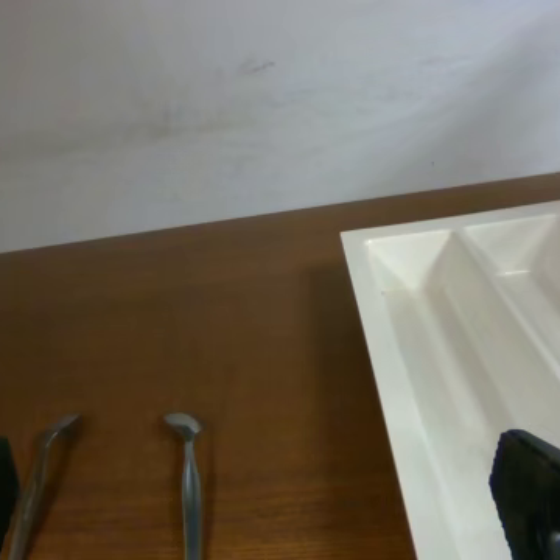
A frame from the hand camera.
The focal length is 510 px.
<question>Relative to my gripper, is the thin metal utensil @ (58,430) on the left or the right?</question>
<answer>left</answer>
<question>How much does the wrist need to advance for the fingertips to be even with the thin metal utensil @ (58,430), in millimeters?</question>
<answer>197</answer>
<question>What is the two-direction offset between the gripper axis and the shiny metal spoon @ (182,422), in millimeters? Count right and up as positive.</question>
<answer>[-50, -158]</answer>
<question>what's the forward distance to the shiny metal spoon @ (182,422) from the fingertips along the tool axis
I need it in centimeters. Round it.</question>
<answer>19</answer>
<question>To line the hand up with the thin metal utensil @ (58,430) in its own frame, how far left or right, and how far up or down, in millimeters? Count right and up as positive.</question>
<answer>[-139, -174]</answer>
